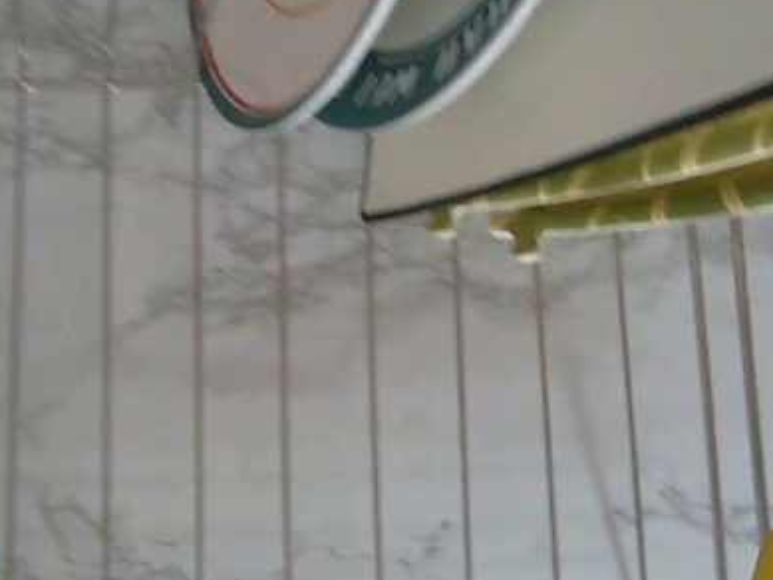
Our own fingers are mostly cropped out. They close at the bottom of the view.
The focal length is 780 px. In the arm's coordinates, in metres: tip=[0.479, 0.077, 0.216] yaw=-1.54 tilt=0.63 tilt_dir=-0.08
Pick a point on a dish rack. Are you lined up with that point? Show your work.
Dish rack: at (322, 439)
Where the gripper would land if lowered vertically: (325, 467)
Error right in the picture ≈ -0.001 m
Error up in the picture ≈ 0.010 m
Picture right, in the arm's axes = (cos(yaw), sin(yaw)) = (cos(-1.54), sin(-1.54)) = (0.031, -1.000)
Picture up, in the arm's axes = (-sin(yaw), cos(yaw)) = (1.000, 0.031)
Move = error right × picture right + error up × picture up = -0.001 × (0.031, -1.000) + 0.010 × (1.000, 0.031) = (0.010, 0.001) m
Target = tip + move = (0.479, 0.077) + (0.010, 0.001) = (0.489, 0.078) m
Length of the move = √(0.010² + 0.001²) = 0.010 m
Lined up (within 0.02 m)? 0.010 < 0.02, so yes
